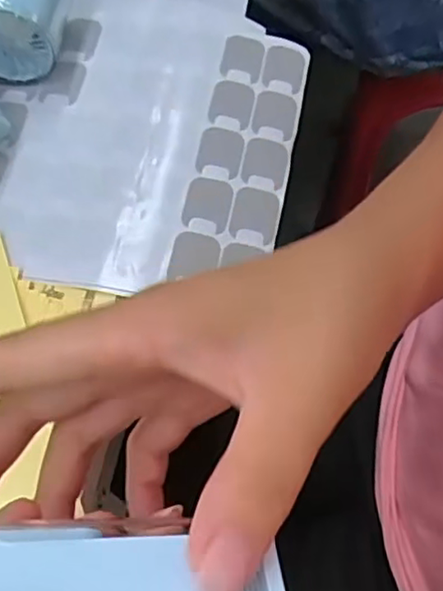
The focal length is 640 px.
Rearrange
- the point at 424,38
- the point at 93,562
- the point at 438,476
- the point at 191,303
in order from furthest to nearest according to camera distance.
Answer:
the point at 424,38 → the point at 438,476 → the point at 191,303 → the point at 93,562

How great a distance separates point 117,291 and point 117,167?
82 mm

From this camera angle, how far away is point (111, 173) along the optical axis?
36.7 centimetres

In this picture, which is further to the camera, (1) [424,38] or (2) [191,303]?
(1) [424,38]

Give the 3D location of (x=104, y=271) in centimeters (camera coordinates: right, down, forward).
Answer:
(-6.0, -1.2, 33.2)

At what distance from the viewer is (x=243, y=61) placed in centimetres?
40.5

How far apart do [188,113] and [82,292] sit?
0.419 feet

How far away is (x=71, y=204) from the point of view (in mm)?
358

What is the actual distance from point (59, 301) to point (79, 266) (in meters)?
0.021

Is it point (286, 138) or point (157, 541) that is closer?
point (157, 541)

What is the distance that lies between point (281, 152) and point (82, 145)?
0.115 metres

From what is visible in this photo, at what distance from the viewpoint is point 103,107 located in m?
0.390

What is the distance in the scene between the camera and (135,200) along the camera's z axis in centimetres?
35.4

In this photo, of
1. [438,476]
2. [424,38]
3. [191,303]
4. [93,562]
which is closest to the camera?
[93,562]

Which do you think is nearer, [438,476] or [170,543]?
[170,543]

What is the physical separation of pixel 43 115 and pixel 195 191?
11.2cm

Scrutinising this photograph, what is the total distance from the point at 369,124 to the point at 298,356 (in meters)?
0.749

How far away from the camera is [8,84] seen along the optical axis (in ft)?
1.314

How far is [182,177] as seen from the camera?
36.1 cm

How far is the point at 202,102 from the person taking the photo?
38.9cm

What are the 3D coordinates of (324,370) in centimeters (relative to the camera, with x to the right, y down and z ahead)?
(2.7, 1.9, 16.4)

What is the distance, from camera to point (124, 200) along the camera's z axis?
0.355 meters

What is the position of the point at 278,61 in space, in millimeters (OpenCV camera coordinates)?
(35, -145, 409)
